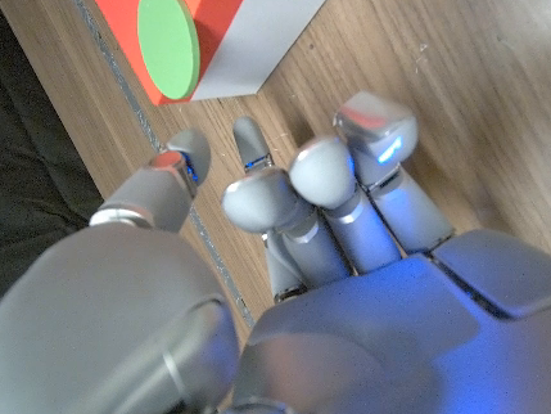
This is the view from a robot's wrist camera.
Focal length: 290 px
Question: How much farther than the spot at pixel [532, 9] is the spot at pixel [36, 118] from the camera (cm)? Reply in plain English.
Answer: 43.4 cm behind.

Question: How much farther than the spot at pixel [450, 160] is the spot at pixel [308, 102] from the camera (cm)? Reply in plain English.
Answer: 5.0 cm behind.

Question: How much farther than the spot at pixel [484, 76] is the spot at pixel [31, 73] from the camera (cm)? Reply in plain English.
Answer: 43.4 cm behind.

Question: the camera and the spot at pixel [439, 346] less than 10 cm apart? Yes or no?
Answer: yes

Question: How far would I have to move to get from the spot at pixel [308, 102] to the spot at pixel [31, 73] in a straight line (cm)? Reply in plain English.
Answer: Approximately 59.9 cm.

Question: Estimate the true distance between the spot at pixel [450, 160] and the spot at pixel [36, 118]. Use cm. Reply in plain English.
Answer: Close to 65.3 cm.

